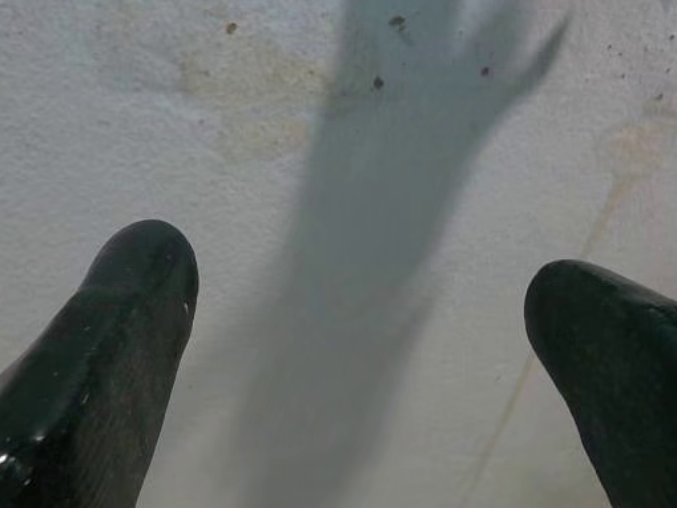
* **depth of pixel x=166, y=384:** 0.09 m
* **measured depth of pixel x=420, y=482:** 0.46 m
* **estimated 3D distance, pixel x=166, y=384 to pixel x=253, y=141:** 0.15 m
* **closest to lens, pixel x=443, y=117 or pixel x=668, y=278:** pixel x=443, y=117
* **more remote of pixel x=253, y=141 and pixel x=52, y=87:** pixel x=253, y=141
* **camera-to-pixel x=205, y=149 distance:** 0.22 m
